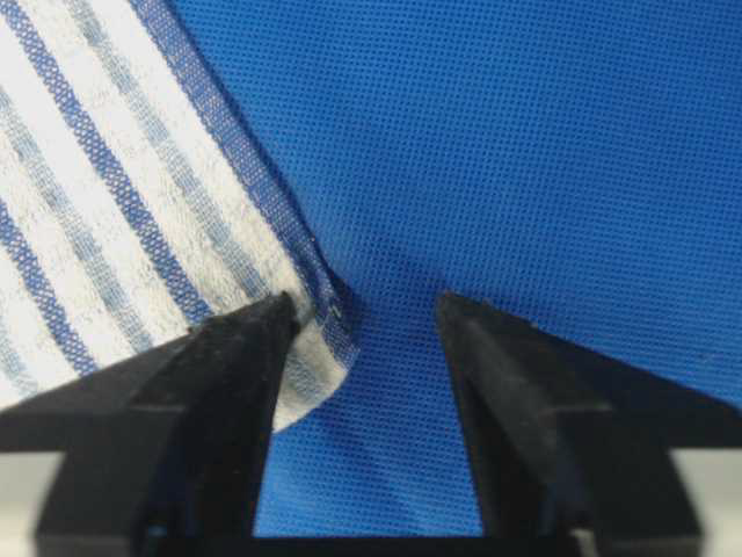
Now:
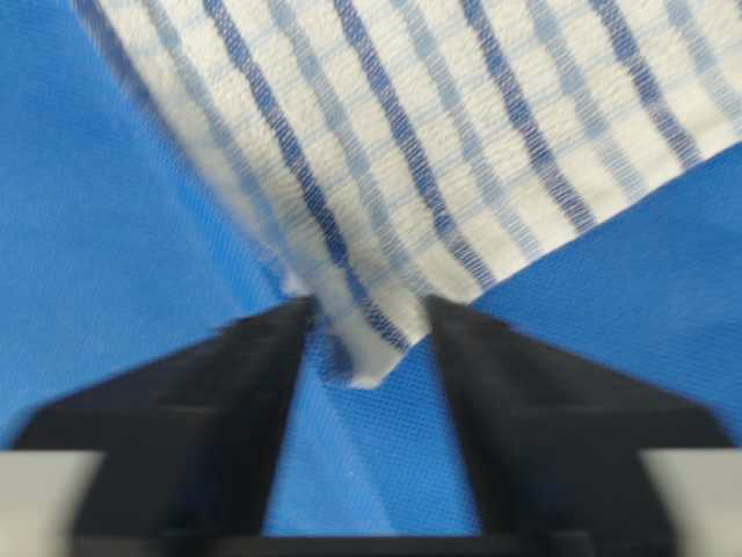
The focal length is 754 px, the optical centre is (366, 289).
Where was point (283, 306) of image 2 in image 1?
on the gripper
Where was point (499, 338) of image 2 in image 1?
on the gripper
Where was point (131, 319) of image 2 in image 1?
out of view
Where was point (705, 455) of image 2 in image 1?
on the gripper
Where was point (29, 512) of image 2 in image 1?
on the gripper
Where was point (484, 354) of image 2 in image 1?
on the gripper
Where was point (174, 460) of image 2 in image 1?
on the gripper
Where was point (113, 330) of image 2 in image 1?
out of view
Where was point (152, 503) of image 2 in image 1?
on the gripper
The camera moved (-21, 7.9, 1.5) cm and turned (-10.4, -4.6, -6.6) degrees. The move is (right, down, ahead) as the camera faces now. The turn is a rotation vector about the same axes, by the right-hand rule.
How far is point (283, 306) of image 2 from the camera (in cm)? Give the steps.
In image 1: it moves with the camera, so can't triangulate
Estimated depth ≈ 14.0 cm
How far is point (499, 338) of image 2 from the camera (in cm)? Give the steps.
In image 1: it moves with the camera, so can't triangulate
Estimated depth ≈ 12.0 cm
